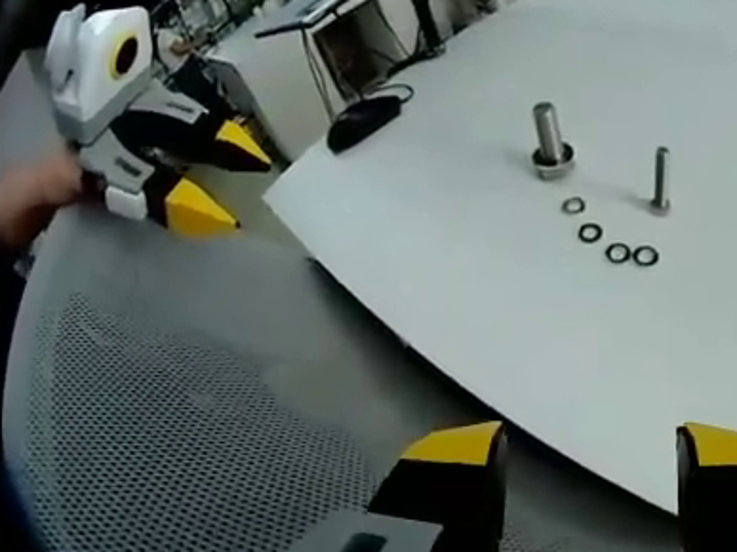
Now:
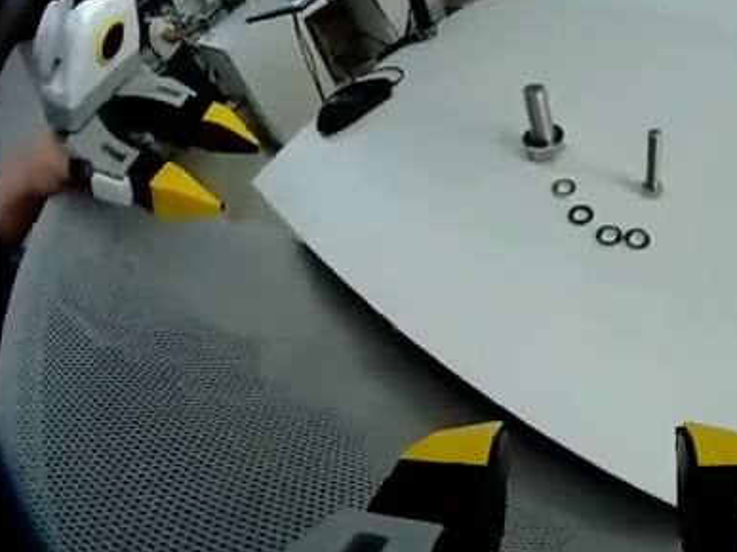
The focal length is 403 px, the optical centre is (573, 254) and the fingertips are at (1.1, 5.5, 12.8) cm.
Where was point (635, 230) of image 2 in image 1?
[644, 248]
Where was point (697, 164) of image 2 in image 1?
[704, 180]
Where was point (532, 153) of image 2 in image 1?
[541, 171]
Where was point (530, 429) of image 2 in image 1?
[532, 437]
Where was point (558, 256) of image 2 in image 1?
[566, 273]
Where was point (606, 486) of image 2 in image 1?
[608, 495]
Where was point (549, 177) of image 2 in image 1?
[559, 196]
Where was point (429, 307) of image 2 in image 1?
[439, 323]
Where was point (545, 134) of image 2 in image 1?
[555, 152]
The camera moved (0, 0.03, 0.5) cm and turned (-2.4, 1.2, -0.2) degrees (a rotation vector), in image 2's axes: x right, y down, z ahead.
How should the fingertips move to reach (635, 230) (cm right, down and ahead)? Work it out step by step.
Same point in image 1: (644, 248)
Lens distortion: small
Corrected for the turn = (644, 248) rotated by (2.4, -1.2, 0.2) degrees = (635, 231)
Disparity in y = 231 - 230 = 1 px, too small to triangulate
Depth by eye ~ 29.2 cm
Right of the camera = (x - centre x) * depth / focal length = (635 - 573) * 29.2 / 403 = 4.5 cm
Down from the camera = (y - centre y) * depth / focal length = (230 - 254) * 29.2 / 403 = -1.7 cm
Offset = (right, down, depth) - fingertips = (4.5, -1.7, 29.2) - (1.1, 5.5, 12.8) = (3.4, -7.2, 16.4) cm
Would closing now pinch that exact spot? no
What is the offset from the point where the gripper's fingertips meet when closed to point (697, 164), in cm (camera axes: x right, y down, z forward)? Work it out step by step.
Same point in image 1: (704, 180)
Lens distortion: small
Corrected for the turn = (704, 180) rotated by (2.4, -1.2, 0.2) degrees = (696, 163)
Disparity in x = 696 - 697 = -1 px, too small to triangulate
Depth by eye ~ 32.3 cm
Right of the camera ~ 10.5 cm
Down from the camera ~ -7.6 cm
Offset = (right, down, depth) - fingertips = (10.5, -7.6, 32.3) - (1.1, 5.5, 12.8) = (9.4, -13.1, 19.5) cm
Would closing now pinch that exact spot? no
